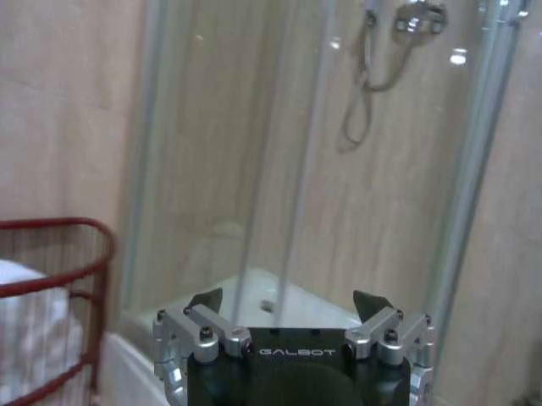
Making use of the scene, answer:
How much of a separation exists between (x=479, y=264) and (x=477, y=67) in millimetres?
533

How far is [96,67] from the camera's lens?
60.3cm

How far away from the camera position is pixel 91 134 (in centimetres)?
62.0

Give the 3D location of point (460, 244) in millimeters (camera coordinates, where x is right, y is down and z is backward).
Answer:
(542, 85, -798)

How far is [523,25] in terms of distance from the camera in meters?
0.705

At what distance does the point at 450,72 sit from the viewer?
40.43 inches

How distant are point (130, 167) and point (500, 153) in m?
1.231

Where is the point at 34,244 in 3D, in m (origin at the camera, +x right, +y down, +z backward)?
(-0.490, 0.060, -0.568)

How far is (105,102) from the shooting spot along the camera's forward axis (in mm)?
633

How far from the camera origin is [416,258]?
112.1 centimetres

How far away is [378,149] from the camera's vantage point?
1.193m

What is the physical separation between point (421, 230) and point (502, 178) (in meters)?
0.302

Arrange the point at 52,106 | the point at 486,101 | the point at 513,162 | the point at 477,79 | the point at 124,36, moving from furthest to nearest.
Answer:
the point at 513,162 > the point at 477,79 > the point at 486,101 > the point at 124,36 > the point at 52,106

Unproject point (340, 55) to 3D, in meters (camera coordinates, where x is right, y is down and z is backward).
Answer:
(0.299, -0.507, -1.239)

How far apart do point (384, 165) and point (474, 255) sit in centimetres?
41.7

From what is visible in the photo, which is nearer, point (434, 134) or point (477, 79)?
point (477, 79)

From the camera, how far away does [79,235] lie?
63.9 cm

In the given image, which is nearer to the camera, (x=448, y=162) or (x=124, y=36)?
(x=124, y=36)

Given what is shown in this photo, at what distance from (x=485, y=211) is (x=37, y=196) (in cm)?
134.8

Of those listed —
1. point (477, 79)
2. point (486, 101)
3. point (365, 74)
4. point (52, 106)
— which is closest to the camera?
point (52, 106)

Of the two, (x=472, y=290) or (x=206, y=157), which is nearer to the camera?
(x=206, y=157)

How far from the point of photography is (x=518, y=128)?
3.239ft

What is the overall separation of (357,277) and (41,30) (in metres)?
1.174
